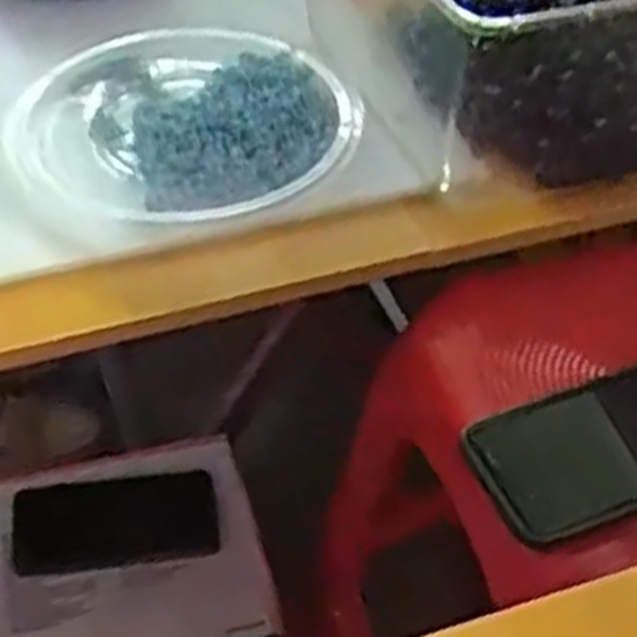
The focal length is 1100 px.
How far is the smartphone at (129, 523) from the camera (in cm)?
89.3
